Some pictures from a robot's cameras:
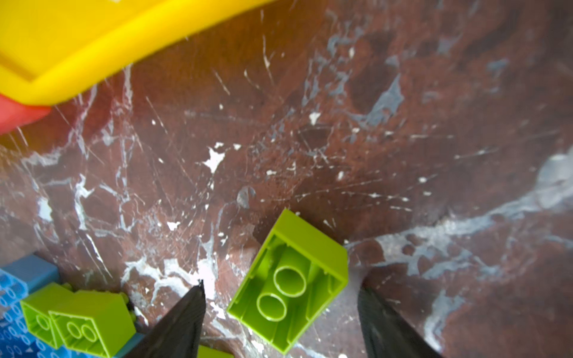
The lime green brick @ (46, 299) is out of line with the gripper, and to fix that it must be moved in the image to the right.
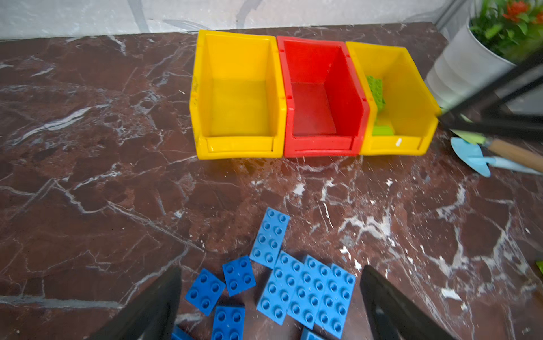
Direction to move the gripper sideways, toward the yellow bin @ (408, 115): right.
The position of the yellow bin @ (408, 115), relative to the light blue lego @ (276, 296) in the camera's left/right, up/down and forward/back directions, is 23.6 centimeters right, 22.4 centimeters up and 11.9 centimeters forward.
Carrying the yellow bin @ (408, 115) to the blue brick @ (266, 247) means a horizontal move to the left in the frame.
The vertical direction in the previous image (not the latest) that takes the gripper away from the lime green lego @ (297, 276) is down.
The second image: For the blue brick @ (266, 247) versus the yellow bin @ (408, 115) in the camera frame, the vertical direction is down.
